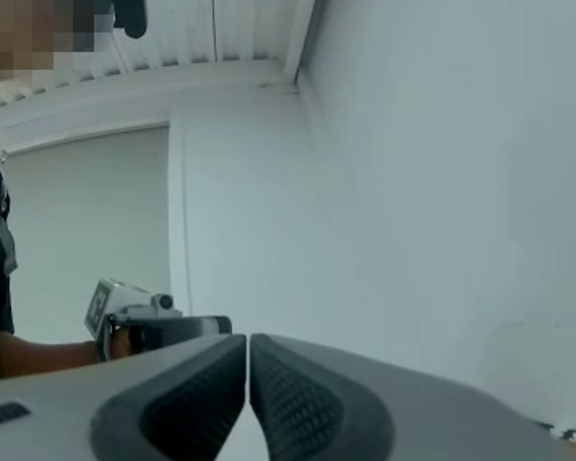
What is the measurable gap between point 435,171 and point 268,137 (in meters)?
1.11

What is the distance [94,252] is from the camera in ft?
4.34

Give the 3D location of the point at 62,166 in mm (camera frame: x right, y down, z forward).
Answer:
(-1749, -485, 1399)

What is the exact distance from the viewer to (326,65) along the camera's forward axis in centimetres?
142.9

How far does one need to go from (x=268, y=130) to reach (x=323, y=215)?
69.9 cm

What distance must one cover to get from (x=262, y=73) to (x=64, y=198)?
179.0cm

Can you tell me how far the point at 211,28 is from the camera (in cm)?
132.5

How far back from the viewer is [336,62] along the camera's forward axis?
131.6 centimetres

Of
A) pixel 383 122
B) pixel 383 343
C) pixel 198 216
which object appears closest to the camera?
pixel 383 122

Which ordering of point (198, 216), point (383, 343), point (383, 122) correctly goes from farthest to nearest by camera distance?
point (198, 216) > point (383, 343) > point (383, 122)

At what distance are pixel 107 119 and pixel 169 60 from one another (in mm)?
677

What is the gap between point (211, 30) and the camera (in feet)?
4.38

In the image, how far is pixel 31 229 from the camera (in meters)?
1.23

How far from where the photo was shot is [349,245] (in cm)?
147.0

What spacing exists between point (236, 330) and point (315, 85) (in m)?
1.72

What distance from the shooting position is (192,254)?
1.30m

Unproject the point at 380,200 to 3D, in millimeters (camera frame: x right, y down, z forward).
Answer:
(445, -139, 1166)

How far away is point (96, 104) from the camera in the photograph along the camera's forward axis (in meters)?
1.37

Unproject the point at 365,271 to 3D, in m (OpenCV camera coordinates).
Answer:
(0.425, 0.226, 1.339)

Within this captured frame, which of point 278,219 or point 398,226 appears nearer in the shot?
point 398,226

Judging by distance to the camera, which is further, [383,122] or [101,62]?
[101,62]

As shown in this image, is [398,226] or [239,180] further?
[239,180]

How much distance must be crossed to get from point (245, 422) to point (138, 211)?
4.711 feet
